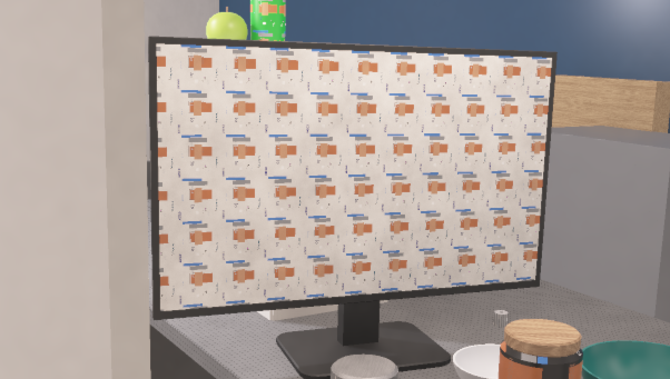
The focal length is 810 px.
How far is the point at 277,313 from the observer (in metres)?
1.285

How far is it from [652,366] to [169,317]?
0.630 m

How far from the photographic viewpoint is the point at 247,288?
108.3 centimetres

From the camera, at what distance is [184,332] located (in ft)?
4.018

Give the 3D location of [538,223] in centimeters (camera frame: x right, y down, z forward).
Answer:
(30.8, 5.2, 121.2)

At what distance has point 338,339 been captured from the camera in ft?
3.836

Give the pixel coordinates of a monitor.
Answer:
[344, 183]

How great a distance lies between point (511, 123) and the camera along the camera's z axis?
1.167 m

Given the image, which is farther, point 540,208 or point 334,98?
point 540,208

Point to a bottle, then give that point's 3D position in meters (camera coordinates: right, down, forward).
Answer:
(267, 2), at (-0.123, -0.343, 1.502)

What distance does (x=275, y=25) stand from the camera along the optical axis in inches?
59.57

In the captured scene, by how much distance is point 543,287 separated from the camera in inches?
58.89

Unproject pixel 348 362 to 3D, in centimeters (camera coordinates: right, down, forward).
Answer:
(1.8, 22.1, 102.7)

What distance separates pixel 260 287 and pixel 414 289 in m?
0.227

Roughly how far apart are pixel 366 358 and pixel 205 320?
34.0 cm

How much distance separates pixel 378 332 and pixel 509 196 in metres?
0.282

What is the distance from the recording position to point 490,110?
115.2cm
